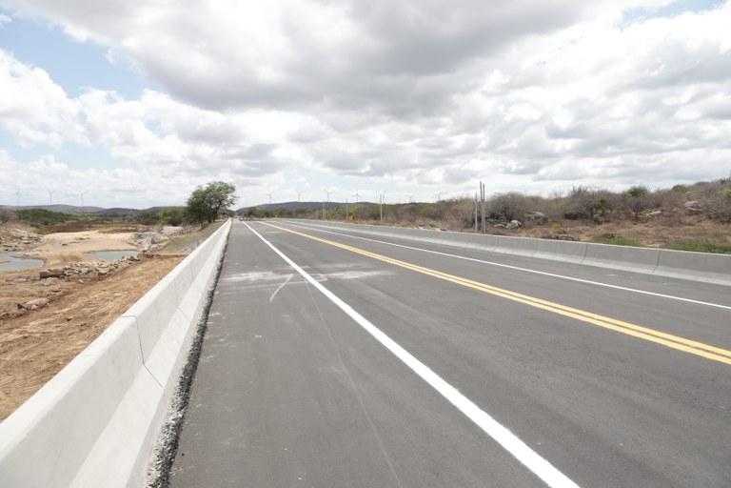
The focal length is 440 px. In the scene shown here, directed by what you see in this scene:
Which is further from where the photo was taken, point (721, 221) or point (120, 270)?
point (721, 221)

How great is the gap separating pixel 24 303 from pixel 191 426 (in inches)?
532

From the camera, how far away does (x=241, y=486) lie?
9.96 feet

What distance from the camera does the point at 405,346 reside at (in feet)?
19.3

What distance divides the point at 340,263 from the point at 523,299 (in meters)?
8.04

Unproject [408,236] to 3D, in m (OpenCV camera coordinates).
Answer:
(3.00, -0.49, 30.17)

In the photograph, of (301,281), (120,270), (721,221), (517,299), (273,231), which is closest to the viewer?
(517,299)

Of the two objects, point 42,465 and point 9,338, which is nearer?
point 42,465

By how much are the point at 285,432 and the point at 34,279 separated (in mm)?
22584

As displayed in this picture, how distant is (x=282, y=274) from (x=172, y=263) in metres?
8.76

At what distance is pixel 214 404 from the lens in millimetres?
4355

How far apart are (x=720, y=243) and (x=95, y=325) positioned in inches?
1115

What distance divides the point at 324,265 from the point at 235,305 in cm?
624

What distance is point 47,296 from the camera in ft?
50.4

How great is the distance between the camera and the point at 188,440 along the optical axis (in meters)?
3.66

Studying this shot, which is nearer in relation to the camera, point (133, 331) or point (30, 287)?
point (133, 331)

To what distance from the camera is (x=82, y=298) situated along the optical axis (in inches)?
542

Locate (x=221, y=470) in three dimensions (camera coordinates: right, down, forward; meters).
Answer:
(-1.08, 1.69, 3.25)

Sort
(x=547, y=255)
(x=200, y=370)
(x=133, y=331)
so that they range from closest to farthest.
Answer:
(x=133, y=331)
(x=200, y=370)
(x=547, y=255)

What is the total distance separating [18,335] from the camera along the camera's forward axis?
9.25m

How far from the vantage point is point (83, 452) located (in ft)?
8.04

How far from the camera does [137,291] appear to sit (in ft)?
42.7

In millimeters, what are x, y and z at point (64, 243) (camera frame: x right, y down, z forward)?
(-37133, -59, 53656)
